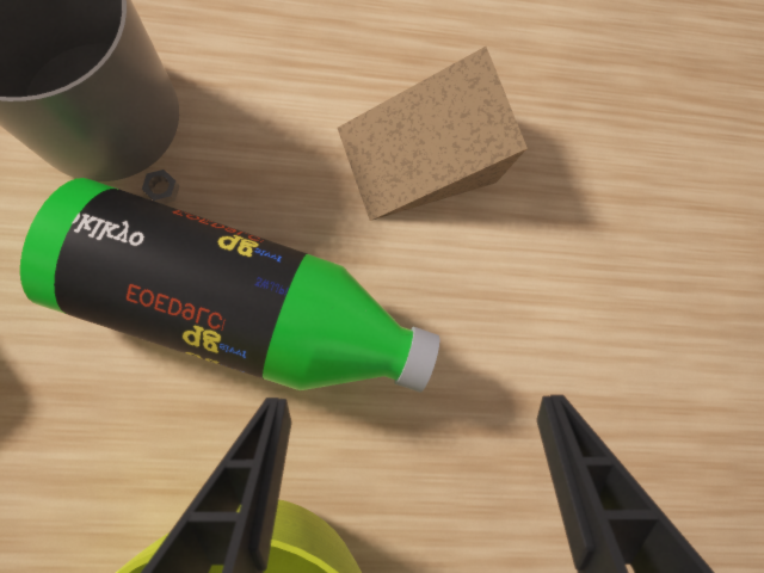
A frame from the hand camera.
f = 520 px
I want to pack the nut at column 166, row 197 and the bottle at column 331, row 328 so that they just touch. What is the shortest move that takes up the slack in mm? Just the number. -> 13
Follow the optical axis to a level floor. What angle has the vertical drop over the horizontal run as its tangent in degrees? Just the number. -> 78
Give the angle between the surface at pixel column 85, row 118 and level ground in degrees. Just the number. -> 90
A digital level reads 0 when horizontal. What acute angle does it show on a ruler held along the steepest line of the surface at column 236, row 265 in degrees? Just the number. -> 20
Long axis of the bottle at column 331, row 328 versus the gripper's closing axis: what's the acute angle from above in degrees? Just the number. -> 19
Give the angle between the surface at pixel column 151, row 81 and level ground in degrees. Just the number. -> 90
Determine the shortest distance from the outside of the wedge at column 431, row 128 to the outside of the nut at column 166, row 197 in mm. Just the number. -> 96
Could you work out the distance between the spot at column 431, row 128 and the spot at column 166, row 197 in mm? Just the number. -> 151
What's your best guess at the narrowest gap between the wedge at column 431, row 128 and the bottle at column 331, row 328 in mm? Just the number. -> 46
